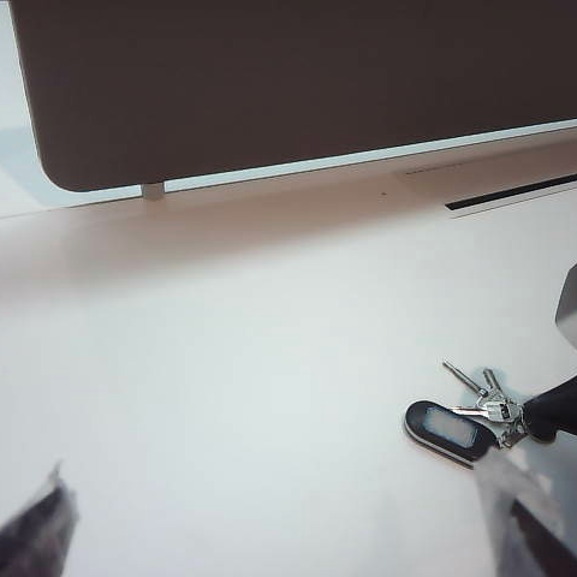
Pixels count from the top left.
I'm curious how long the fob is. A rough figure will do. around 6 cm
How far off is the fob from whoever took this picture? A rough figure will do. Depth: 39 cm.
